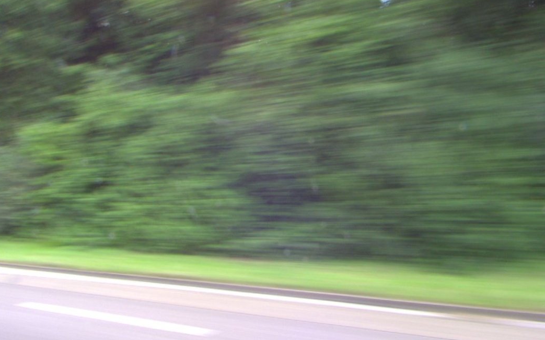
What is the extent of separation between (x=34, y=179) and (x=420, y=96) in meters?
13.2

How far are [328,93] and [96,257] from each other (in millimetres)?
6987

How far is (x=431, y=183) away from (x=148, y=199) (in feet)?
25.5

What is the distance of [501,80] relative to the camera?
1157cm

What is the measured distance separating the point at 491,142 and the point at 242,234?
5.86m

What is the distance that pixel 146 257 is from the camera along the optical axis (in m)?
12.8

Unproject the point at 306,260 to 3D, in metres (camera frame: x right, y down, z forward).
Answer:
(0.75, 1.92, 11.15)

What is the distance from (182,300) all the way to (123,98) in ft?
32.5

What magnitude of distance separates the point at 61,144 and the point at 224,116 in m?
7.84

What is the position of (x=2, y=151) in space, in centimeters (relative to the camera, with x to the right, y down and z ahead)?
(-969, -64, 1847)

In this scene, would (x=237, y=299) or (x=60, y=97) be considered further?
(x=60, y=97)

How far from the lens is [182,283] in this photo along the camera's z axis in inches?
402

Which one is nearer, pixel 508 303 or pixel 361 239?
pixel 508 303

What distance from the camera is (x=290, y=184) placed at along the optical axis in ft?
38.2

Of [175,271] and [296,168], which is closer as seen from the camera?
[175,271]

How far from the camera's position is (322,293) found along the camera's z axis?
8.60 meters

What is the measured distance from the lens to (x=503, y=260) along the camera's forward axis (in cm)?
946

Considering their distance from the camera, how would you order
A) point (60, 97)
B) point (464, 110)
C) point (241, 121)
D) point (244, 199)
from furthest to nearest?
point (60, 97) > point (241, 121) > point (244, 199) > point (464, 110)

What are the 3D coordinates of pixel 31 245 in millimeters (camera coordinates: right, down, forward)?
(-7552, 2274, 15939)

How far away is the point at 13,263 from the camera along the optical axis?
1325 centimetres

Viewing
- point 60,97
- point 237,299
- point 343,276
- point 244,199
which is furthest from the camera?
point 60,97

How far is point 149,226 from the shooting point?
44.7ft

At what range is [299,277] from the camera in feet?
30.9
